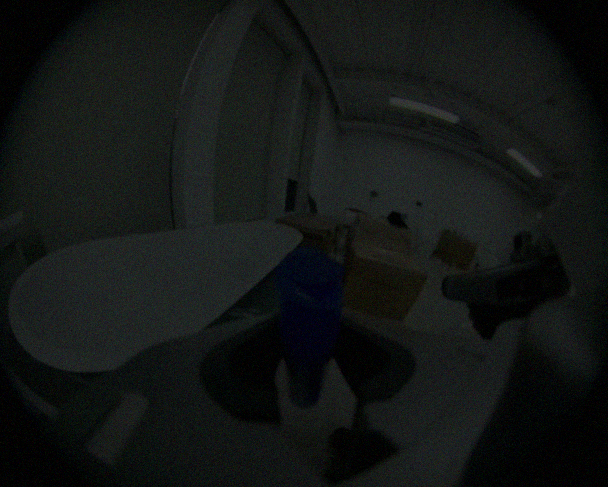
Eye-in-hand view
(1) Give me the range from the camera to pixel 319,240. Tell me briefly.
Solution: Maybe 1.0 meters.
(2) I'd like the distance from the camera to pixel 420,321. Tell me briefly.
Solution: Roughly 0.9 meters from the viewpoint.
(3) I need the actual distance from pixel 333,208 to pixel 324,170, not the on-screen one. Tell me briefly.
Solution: roughly 1.0 meters
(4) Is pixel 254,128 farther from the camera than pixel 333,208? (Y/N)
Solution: N.
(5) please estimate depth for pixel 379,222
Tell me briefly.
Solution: 1.2 meters or so.
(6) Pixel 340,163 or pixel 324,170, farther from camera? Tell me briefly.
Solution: That would be pixel 340,163.
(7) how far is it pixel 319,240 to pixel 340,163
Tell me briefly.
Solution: It comes to 2.8 meters.
